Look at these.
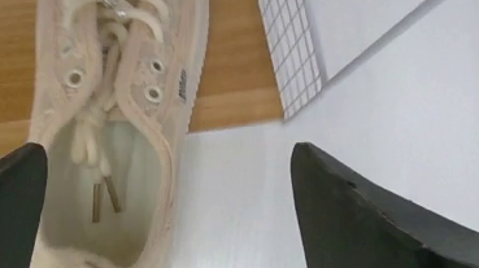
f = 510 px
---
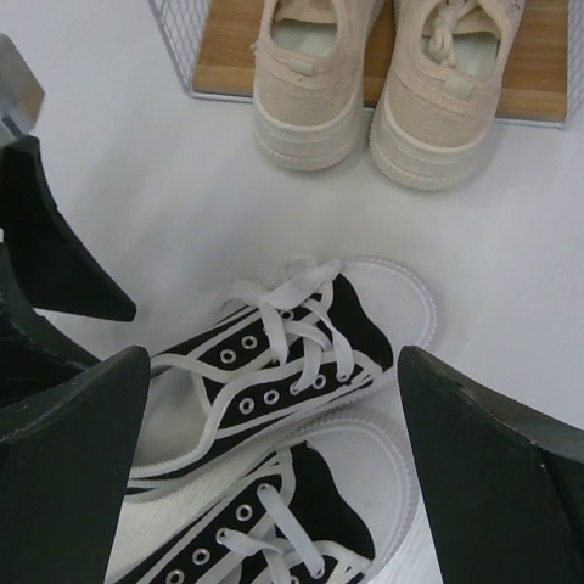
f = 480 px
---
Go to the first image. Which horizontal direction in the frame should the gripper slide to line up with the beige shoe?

Left.

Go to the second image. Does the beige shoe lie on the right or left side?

Right.

